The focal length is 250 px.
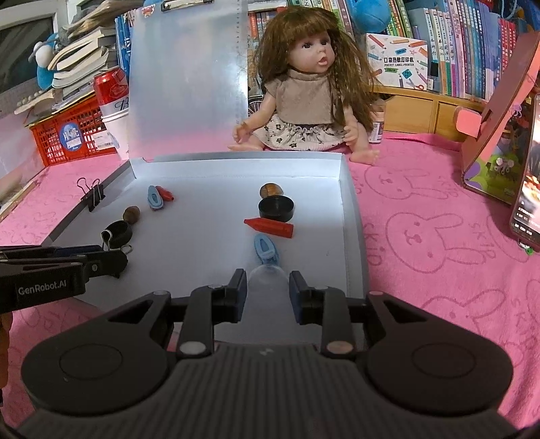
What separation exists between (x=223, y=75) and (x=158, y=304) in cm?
39.2

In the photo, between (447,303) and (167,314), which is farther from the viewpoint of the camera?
(447,303)

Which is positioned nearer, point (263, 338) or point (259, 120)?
point (263, 338)

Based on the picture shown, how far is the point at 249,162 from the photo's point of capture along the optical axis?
0.301m

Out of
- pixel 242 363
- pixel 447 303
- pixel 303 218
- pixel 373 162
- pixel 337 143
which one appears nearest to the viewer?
pixel 242 363

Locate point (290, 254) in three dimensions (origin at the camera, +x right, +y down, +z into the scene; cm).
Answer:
(1.9, 3.2, 20.5)

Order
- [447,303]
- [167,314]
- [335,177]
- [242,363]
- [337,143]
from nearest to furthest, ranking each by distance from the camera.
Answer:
[242,363]
[167,314]
[447,303]
[335,177]
[337,143]

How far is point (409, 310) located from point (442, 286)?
132 millimetres

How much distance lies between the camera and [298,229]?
229mm

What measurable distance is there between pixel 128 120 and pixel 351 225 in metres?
0.424

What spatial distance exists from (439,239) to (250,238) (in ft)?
0.595

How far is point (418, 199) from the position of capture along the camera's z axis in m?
0.252

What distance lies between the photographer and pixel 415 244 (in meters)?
0.201

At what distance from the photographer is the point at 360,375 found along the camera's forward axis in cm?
4.5

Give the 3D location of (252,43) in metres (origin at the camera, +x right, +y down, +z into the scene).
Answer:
(-0.026, -0.295, 0.358)

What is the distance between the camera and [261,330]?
0.505 feet

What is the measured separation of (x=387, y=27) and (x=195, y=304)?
0.519 m

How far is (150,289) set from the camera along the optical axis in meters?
0.185

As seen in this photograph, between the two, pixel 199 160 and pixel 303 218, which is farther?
pixel 199 160

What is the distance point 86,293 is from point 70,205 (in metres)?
0.223

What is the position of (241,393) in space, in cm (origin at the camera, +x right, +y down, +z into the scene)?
(-0.5, 3.6, 4.1)

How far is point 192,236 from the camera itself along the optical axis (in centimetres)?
23.2

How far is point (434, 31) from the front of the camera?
0.285 meters
